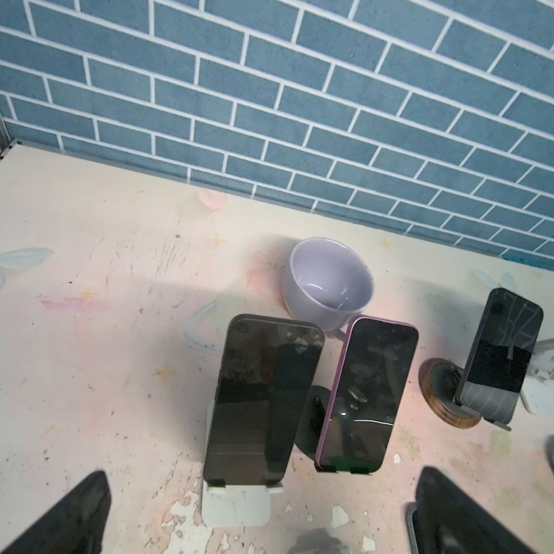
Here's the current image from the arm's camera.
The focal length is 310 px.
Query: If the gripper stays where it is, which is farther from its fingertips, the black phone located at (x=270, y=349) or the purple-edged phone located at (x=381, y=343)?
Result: the purple-edged phone
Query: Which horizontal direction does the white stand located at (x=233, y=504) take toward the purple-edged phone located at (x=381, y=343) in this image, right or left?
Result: right
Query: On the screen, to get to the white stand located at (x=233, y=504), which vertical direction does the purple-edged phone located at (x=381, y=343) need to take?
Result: down
